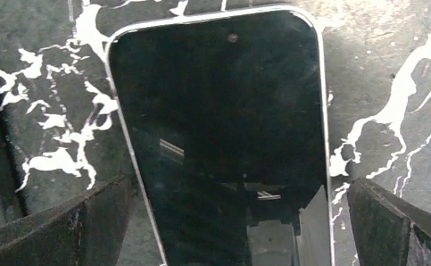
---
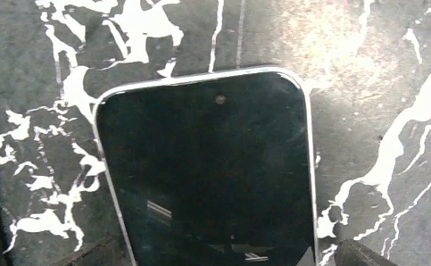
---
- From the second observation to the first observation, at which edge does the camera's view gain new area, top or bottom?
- bottom
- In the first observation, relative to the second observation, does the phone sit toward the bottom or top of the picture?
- top
